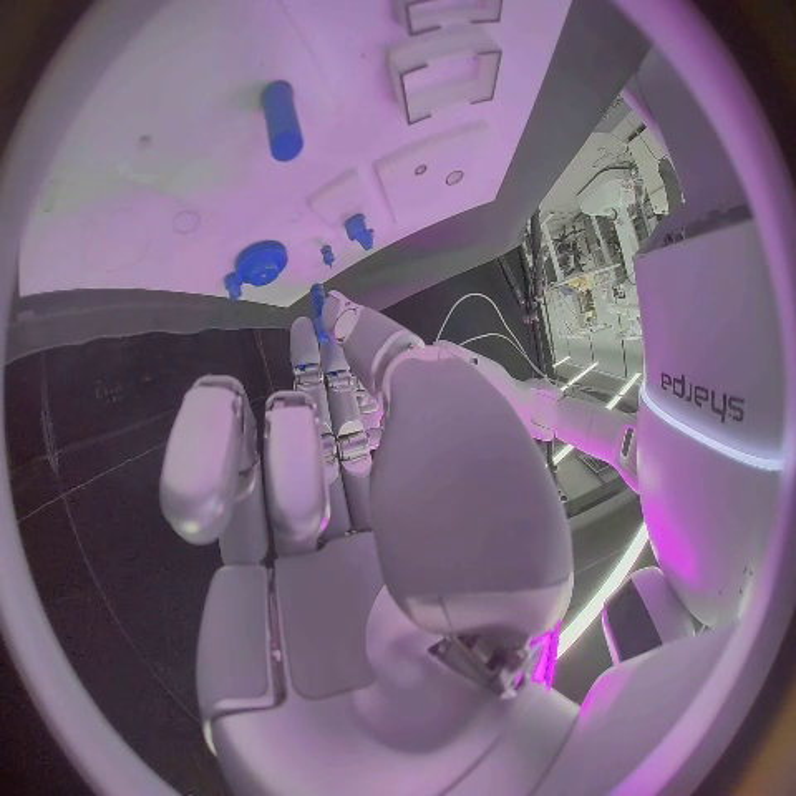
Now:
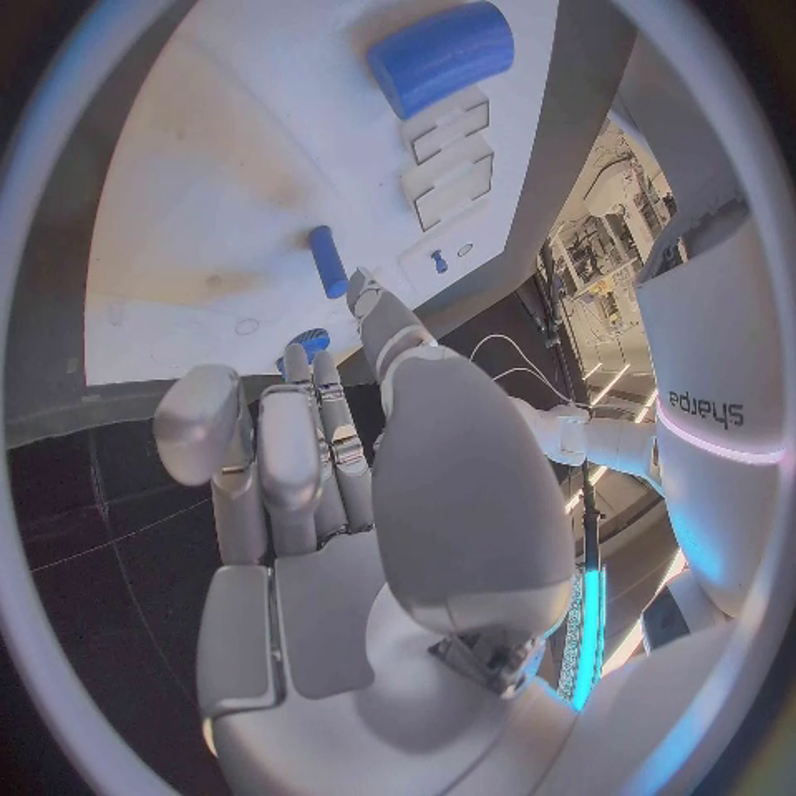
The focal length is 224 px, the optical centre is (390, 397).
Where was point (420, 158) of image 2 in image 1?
[414, 28]
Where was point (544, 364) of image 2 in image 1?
[521, 336]
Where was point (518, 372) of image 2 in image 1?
[495, 337]
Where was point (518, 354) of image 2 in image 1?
[498, 317]
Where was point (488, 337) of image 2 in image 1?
[468, 295]
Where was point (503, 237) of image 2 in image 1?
[496, 182]
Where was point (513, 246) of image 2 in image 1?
[505, 198]
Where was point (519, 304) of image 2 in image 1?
[501, 272]
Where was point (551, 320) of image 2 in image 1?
[531, 296]
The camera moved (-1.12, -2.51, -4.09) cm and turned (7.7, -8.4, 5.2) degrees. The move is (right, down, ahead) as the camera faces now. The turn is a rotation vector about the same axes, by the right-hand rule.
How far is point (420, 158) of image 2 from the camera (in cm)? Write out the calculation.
Same point in image 1: (414, 28)
Lens distortion: too large to triangulate
Depth ≈ 11.1 cm
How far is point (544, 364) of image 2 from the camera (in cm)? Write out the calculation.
Same point in image 1: (521, 336)
Lens distortion: too large to triangulate
Depth ≈ 66.7 cm
